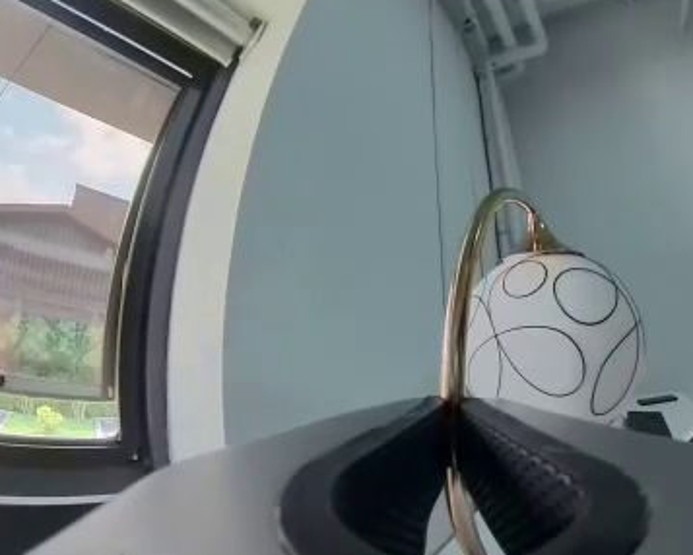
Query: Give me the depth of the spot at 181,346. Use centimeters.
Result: 32.2 cm
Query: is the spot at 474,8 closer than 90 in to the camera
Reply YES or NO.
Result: YES
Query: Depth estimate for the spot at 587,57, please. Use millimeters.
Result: 1118 mm
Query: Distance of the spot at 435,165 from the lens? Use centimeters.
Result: 73.5 cm
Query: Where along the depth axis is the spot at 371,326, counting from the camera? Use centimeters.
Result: 44.3 cm
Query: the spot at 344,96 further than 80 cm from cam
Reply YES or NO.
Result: NO
